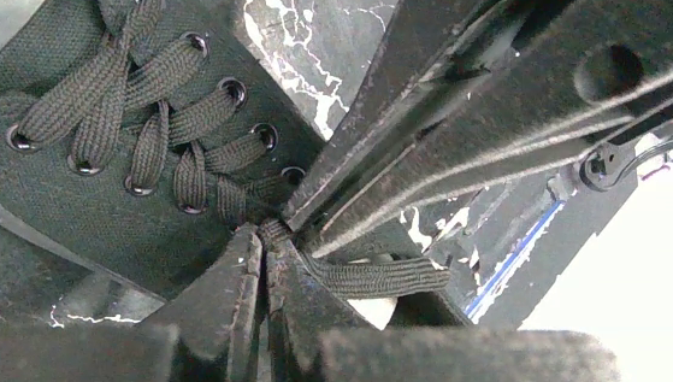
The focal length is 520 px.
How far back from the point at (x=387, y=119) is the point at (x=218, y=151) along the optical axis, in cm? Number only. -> 3.4
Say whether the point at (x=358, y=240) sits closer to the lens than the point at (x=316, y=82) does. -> yes
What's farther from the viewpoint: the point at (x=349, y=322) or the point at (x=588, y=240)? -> point at (x=588, y=240)
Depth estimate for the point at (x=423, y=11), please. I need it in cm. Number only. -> 9.7
